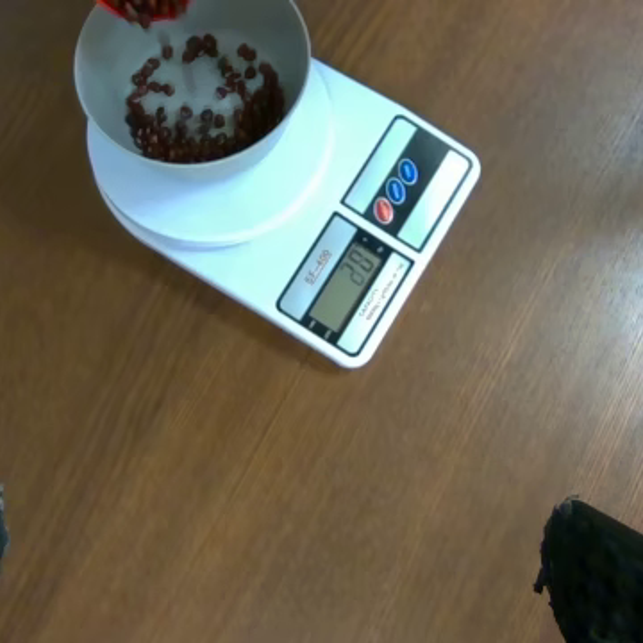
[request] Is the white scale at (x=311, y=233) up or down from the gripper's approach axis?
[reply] Down
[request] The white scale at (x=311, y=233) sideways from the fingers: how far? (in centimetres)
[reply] Right: 1.7 centimetres
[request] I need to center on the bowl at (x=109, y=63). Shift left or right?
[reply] Left
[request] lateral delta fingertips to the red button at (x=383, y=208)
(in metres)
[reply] Right: 0.059 metres
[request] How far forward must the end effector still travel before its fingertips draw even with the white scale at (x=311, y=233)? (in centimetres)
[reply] 25.6 centimetres
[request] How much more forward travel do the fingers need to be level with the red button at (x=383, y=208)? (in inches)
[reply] 10.5 inches
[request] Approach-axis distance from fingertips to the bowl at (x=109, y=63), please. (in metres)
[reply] 0.276 metres
